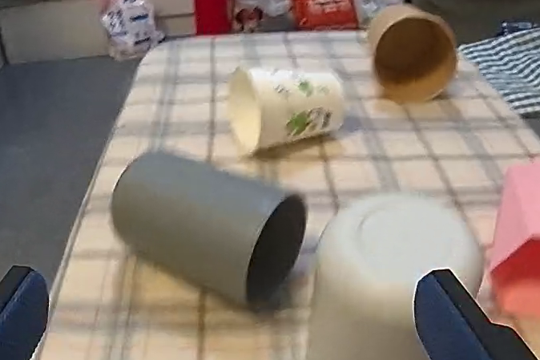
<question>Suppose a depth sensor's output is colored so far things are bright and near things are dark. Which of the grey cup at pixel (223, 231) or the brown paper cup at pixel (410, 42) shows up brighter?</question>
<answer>the brown paper cup</answer>
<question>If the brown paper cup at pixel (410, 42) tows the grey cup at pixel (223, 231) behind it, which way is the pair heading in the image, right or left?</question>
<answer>right</answer>
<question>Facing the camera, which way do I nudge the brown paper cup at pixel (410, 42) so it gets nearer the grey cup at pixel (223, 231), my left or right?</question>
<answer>right</answer>
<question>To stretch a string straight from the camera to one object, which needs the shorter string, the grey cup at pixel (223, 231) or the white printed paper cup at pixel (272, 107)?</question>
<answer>the grey cup</answer>
